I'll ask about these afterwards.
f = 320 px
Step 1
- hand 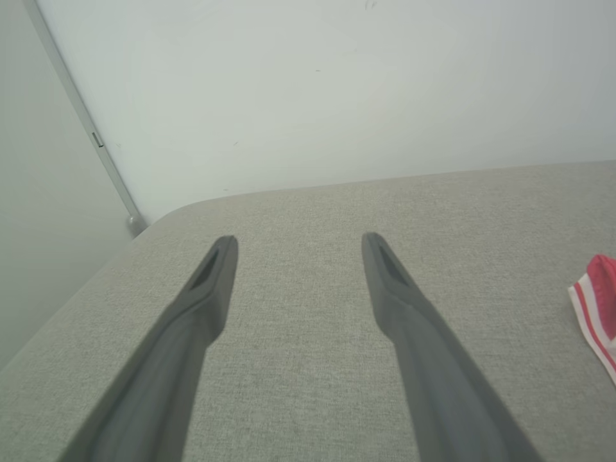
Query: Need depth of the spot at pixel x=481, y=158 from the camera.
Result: 61.9 centimeters
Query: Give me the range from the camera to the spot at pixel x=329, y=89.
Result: 60.8 centimeters
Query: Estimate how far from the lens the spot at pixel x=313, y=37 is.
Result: 56.5 centimeters
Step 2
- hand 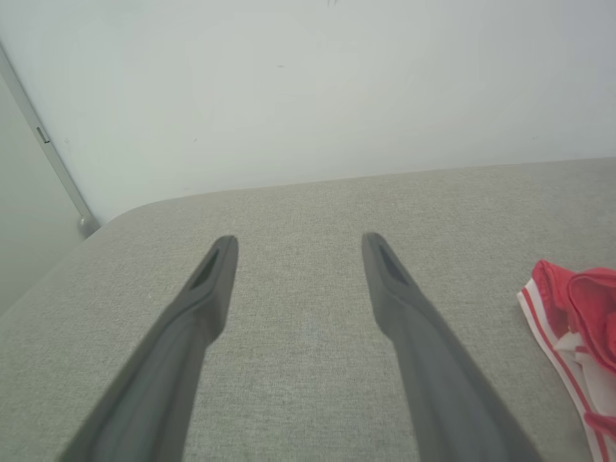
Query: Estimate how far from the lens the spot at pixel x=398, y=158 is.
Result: 64.7 centimeters
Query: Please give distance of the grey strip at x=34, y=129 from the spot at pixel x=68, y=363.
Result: 68.4 centimeters
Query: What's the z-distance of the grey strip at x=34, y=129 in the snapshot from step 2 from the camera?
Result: 68.4 centimeters
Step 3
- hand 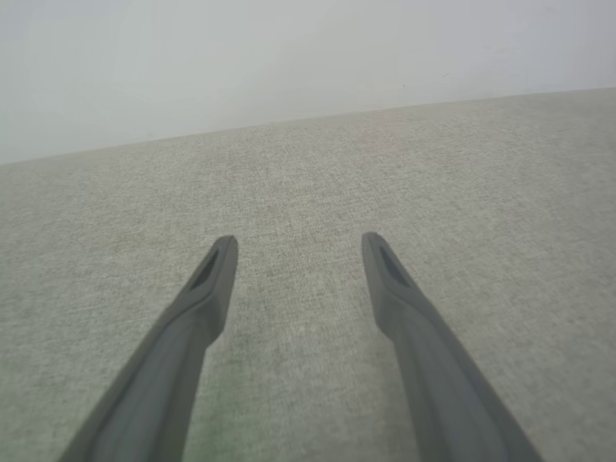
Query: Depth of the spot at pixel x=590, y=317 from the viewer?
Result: 11.5 centimeters
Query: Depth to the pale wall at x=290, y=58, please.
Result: 43.0 centimeters
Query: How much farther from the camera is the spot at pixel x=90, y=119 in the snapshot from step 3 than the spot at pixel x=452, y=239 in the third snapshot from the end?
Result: 12.0 centimeters
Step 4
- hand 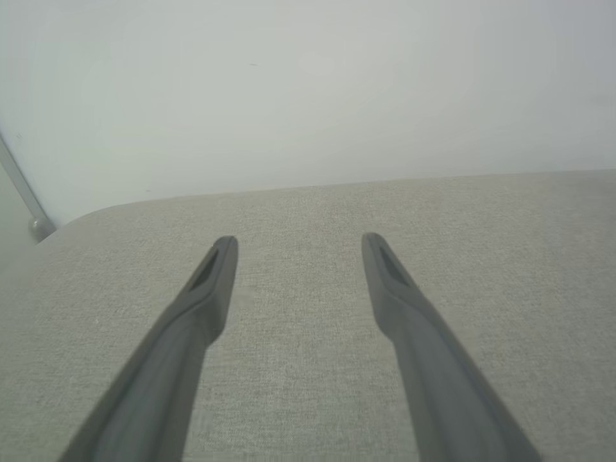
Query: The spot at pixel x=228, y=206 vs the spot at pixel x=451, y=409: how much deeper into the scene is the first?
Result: 38.0 centimeters
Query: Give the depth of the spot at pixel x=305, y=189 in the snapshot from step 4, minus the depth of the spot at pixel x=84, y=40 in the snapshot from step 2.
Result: -12.9 centimeters
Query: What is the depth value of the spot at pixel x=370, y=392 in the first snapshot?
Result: 20.8 centimeters
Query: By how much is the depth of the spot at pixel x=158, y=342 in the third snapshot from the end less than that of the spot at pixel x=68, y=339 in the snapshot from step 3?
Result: 5.3 centimeters
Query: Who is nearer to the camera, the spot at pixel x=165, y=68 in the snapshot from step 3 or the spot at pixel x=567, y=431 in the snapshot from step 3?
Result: The spot at pixel x=567, y=431 in the snapshot from step 3
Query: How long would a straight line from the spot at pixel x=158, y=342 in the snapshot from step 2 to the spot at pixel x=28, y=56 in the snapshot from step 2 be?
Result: 86.5 centimeters
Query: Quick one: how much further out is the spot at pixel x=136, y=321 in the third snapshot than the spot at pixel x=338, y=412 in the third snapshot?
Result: 2.9 centimeters
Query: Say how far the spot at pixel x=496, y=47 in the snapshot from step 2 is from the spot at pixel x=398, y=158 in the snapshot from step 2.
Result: 25.6 centimeters
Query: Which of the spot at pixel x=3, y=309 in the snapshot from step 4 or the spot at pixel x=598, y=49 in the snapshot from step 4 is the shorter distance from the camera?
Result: The spot at pixel x=3, y=309 in the snapshot from step 4
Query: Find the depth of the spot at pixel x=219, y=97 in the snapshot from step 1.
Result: 66.4 centimeters
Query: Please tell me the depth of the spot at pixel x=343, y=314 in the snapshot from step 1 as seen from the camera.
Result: 26.3 centimeters
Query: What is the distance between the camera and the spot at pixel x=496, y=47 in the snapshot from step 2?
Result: 51.8 centimeters
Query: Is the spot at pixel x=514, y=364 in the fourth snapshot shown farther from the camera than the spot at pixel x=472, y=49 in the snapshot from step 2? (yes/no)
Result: No
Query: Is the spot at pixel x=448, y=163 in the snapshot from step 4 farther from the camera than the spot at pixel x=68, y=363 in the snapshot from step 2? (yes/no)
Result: Yes
